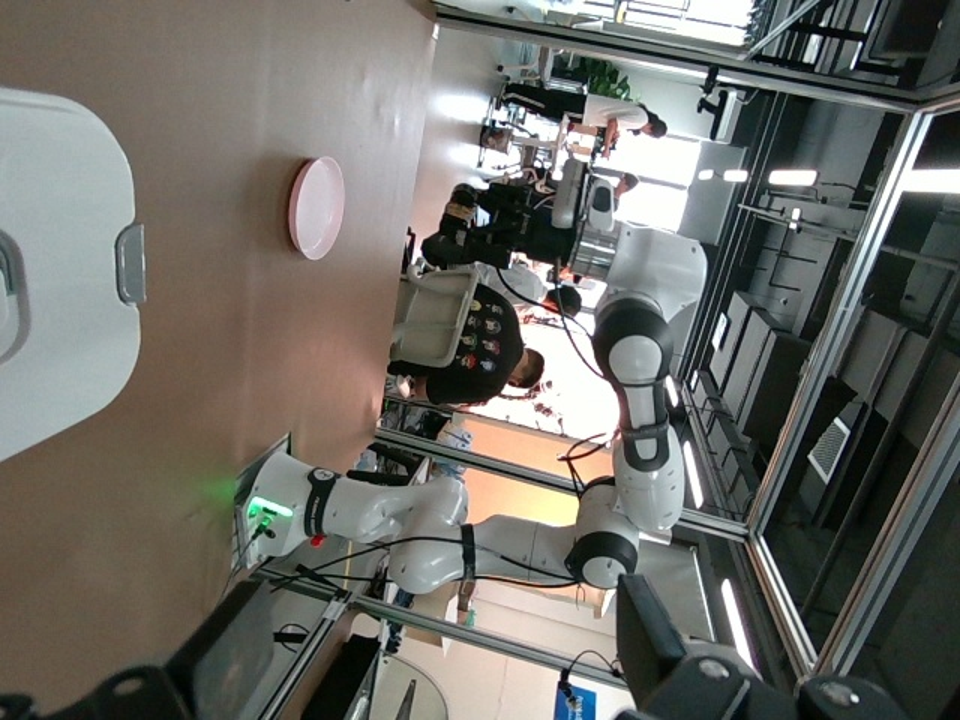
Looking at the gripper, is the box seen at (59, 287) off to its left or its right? Left.
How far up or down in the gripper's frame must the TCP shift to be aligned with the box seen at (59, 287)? 96 mm up.
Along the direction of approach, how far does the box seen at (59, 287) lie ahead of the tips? About 247 mm.
